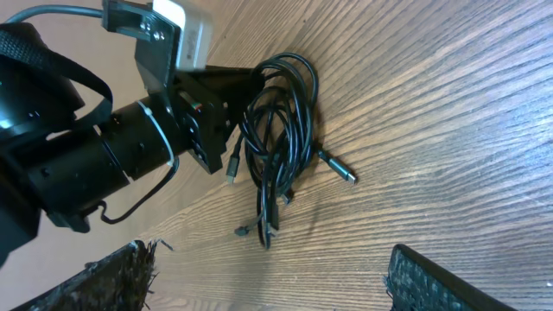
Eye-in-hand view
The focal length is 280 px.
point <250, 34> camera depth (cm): 35.7
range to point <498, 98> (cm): 15.5
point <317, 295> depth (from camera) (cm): 26.0
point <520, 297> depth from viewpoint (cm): 14.7
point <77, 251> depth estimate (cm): 82.0
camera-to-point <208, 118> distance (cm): 21.0
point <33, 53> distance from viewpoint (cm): 16.5
